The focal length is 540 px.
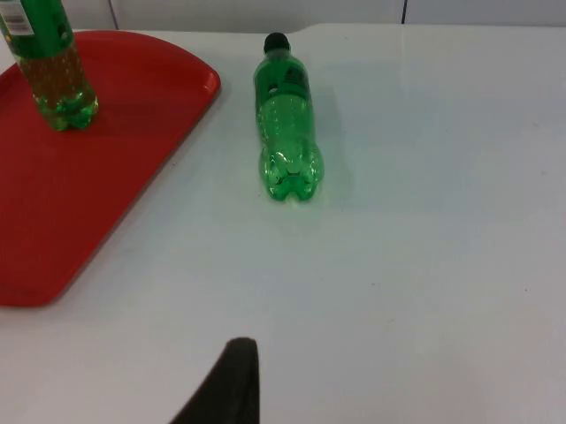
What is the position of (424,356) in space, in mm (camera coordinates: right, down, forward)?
(107, 97, 405)

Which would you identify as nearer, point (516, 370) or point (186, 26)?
point (516, 370)

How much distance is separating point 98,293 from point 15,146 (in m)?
0.230

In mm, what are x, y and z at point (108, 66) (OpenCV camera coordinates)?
(-214, -199, 671)

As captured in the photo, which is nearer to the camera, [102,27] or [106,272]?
[106,272]

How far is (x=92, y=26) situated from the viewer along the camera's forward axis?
29.96 inches

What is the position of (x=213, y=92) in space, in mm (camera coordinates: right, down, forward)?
(-78, -154, 614)

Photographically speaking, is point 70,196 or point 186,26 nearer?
point 70,196

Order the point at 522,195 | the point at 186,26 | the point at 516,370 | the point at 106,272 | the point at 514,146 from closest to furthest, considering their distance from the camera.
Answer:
the point at 516,370
the point at 106,272
the point at 522,195
the point at 514,146
the point at 186,26

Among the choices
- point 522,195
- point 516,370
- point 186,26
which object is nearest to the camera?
point 516,370

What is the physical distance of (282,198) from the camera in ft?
1.651

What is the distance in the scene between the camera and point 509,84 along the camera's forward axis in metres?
0.616

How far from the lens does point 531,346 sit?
0.406 m

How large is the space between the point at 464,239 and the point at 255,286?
0.188m

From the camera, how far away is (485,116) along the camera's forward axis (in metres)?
0.582

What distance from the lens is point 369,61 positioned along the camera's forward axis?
0.659m

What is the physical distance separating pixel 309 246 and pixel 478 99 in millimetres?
279

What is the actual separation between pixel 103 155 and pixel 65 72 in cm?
8.8

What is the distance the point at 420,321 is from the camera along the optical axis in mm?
424

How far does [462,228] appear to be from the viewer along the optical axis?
1.586 feet

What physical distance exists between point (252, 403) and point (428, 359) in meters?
0.337

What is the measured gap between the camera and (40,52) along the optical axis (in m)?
0.518

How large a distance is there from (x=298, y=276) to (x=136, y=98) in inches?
12.36
